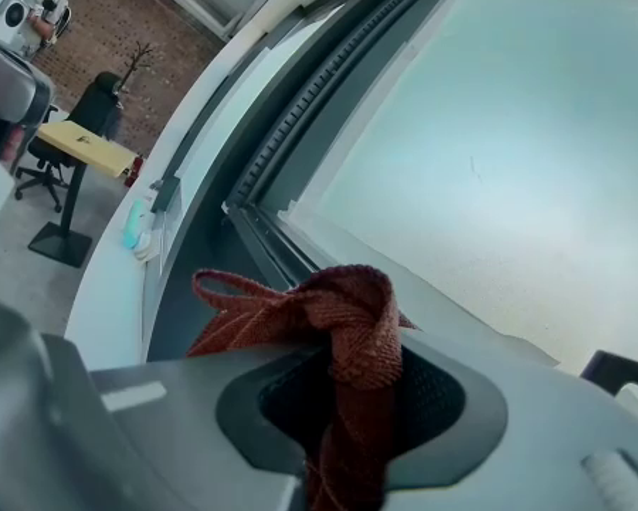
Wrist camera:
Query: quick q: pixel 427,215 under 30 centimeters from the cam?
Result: yes
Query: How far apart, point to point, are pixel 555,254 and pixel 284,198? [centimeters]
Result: 33 centimeters
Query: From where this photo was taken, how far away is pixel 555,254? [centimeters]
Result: 10 centimeters
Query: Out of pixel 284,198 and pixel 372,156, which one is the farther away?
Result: pixel 284,198
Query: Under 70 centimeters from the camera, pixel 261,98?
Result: yes
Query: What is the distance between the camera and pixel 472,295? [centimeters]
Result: 14 centimeters
